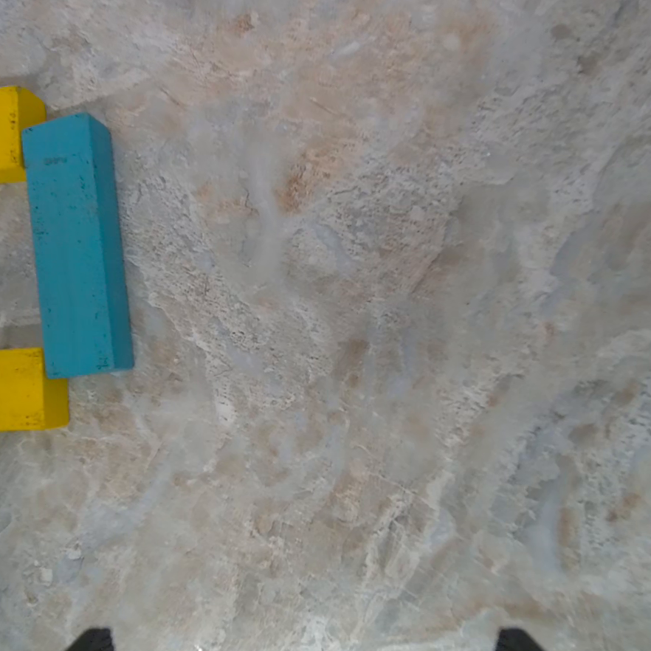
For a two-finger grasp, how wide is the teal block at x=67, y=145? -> About 3 centimetres
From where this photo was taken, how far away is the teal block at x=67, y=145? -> About 19 centimetres
